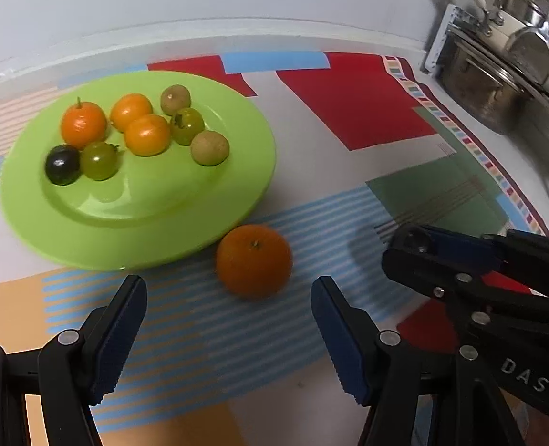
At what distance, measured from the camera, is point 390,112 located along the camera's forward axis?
0.332 meters

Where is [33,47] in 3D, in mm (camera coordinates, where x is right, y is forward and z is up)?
(-246, 185, 184)

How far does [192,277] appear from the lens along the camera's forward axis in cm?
16.2

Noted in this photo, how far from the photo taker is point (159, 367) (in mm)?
129

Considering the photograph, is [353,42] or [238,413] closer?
[238,413]

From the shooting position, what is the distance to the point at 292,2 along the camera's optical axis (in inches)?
11.70

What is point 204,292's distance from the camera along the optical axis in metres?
0.159

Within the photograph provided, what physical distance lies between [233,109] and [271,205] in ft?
0.317

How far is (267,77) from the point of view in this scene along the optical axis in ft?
1.033

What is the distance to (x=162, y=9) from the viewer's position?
0.237 metres

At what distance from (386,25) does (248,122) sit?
36.7 cm

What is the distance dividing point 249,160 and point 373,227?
105 millimetres

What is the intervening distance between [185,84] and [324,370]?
0.262 meters

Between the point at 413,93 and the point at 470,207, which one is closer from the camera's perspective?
the point at 470,207

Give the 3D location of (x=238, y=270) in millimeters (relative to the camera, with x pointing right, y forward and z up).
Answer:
(-18, 144, -24)

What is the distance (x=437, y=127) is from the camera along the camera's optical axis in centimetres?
34.6

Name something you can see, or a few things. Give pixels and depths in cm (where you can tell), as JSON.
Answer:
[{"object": "rack", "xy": [540, 93]}, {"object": "green plate", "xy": [156, 229], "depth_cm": 16.0}, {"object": "loose orange", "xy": [254, 261], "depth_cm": 14.4}]

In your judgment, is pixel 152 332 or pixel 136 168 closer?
pixel 152 332
